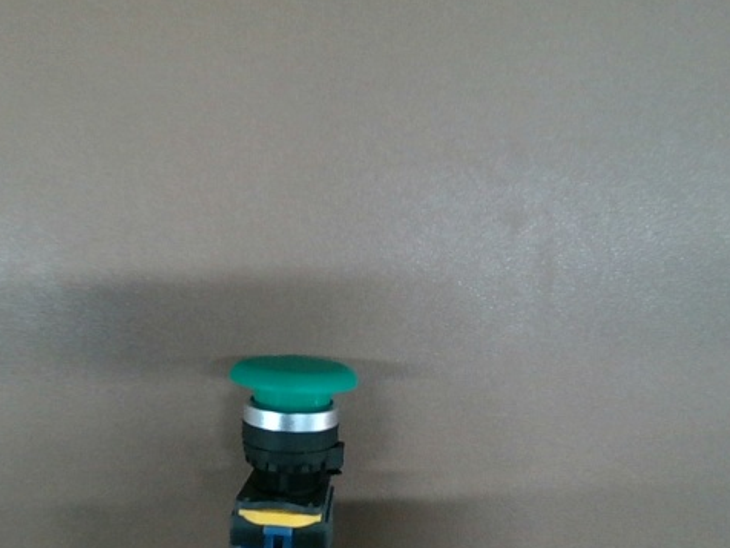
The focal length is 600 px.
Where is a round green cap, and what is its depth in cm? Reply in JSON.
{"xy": [282, 382], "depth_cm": 16.8}
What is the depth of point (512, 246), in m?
0.190
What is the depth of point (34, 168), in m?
0.193
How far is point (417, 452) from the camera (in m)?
0.200
